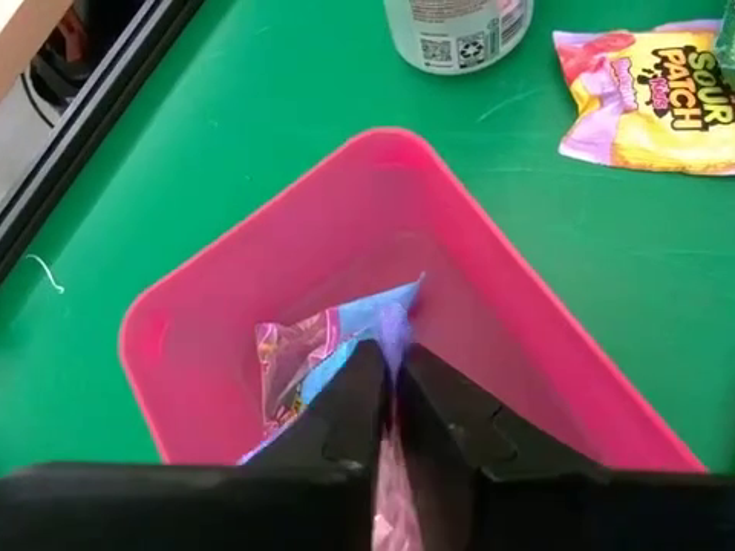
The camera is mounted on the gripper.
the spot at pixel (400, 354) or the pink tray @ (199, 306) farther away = The pink tray @ (199, 306)
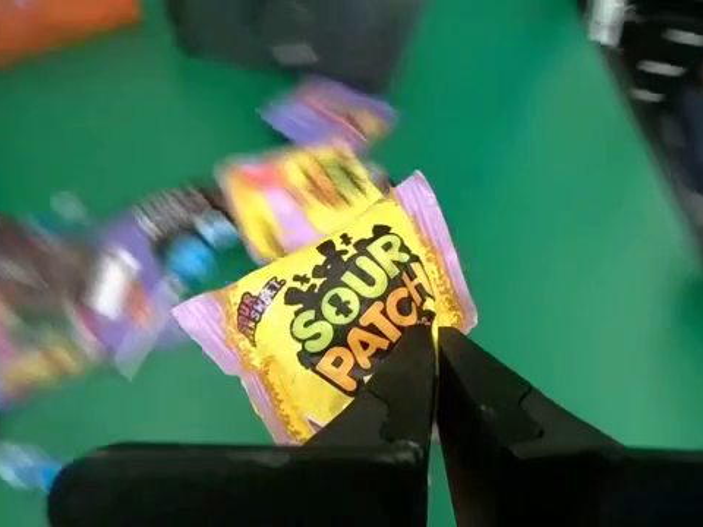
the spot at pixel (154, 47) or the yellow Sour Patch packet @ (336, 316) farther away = The spot at pixel (154, 47)
